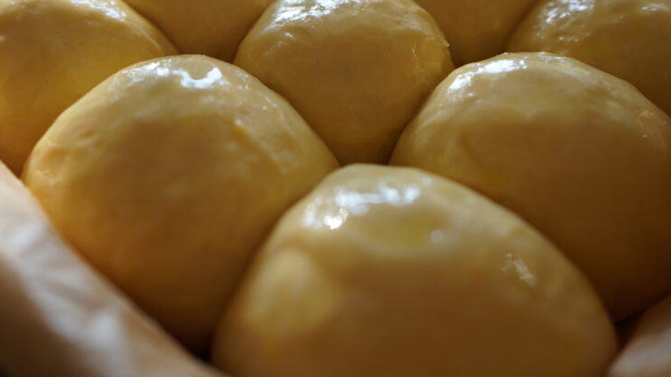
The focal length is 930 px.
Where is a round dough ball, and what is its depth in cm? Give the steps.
Position in the image: (174, 181)
Edges: (65, 236), (300, 119)
Apparent size = sqrt((300 - 65)^2 + (236 - 119)^2) = 263 px
Actual size: about 6.0 cm
Depth = focal length * actual size / apparent size = 930 * 6.0 / 263 = 21.2 cm
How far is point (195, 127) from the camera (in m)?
0.216
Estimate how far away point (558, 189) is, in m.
0.212
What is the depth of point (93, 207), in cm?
21.0
